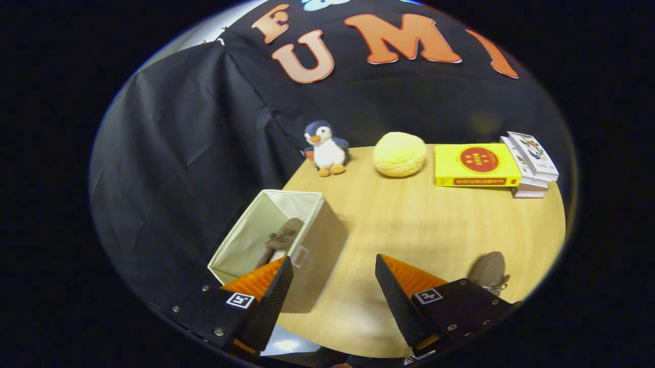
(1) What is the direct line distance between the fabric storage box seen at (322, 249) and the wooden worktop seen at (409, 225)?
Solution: Best guess: 0.212m.
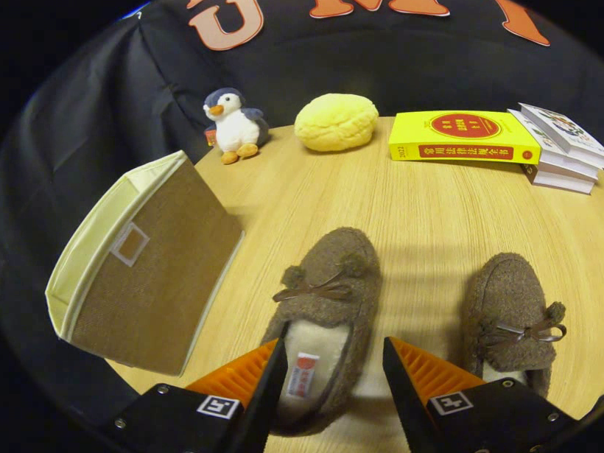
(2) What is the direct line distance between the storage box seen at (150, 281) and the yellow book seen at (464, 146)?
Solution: Best guess: 0.468m.
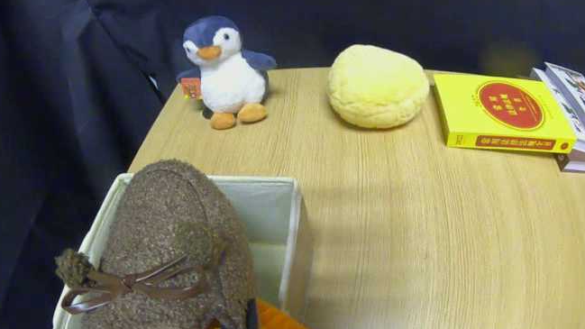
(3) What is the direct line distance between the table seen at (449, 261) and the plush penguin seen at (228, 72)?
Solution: Best guess: 0.480m.
